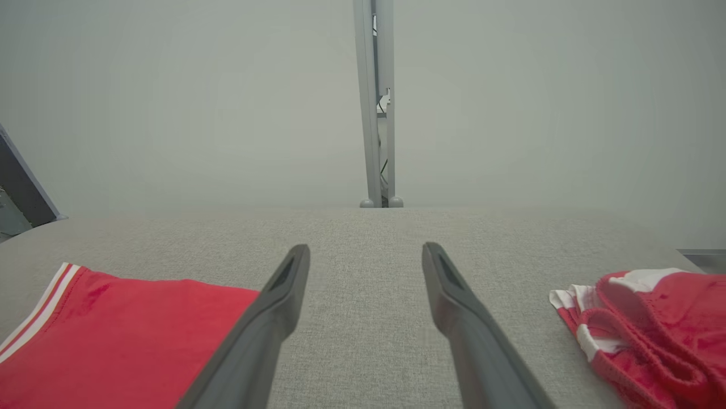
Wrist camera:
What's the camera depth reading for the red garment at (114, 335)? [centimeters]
22.5
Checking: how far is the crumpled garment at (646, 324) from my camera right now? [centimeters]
18.5
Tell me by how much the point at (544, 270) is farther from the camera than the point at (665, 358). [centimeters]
11.8
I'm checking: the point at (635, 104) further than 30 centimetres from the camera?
yes
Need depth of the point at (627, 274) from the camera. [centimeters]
21.4
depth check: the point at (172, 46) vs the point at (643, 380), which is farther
point at (172, 46)
